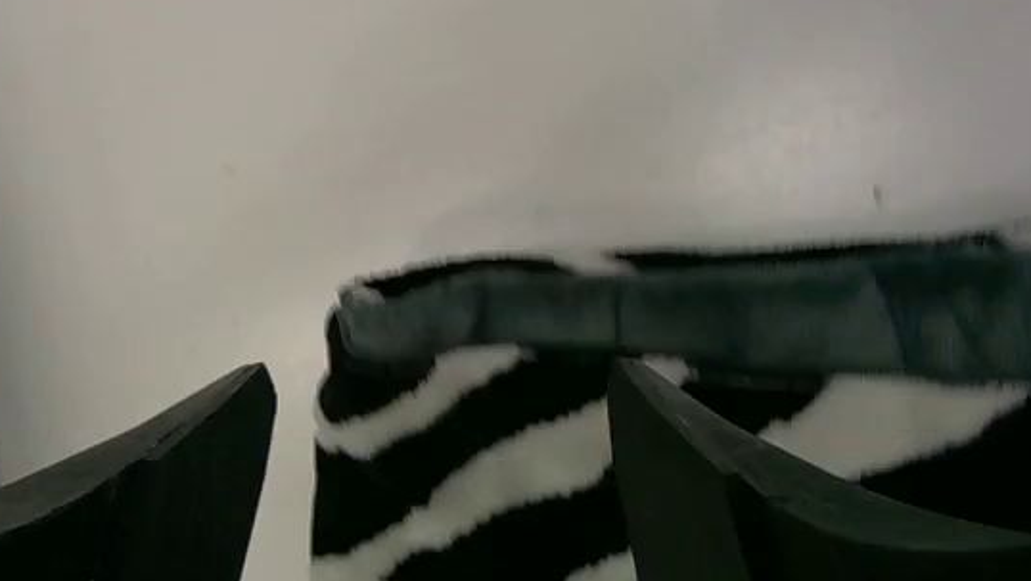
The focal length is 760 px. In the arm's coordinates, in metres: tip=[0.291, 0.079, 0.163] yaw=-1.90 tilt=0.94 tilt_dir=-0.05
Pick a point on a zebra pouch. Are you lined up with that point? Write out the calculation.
Zebra pouch: at (481, 470)
Spot straight below the gripper: (549, 349)
Gap right in the image ≈ -0.025 m
Gap up in the image ≈ -0.039 m
Image right, in the arm's axes = (cos(yaw), sin(yaw)) = (cos(-1.90), sin(-1.90)) = (-0.323, -0.946)
Image up, in the arm's axes = (-sin(yaw), cos(yaw)) = (0.946, -0.323)
Move = gap right × image right + gap up × image up = -0.025 × (-0.323, -0.946) + (-0.039) × (0.946, -0.323) = (-0.029, 0.036) m
New position = tip + move = (0.291, 0.079) + (-0.029, 0.036) = (0.262, 0.115) m
Length of the move = √((-0.029)² + 0.036²) = 0.046 m
Lined up (within 0.02 m)? 0.046 ≥ 0.02, so no
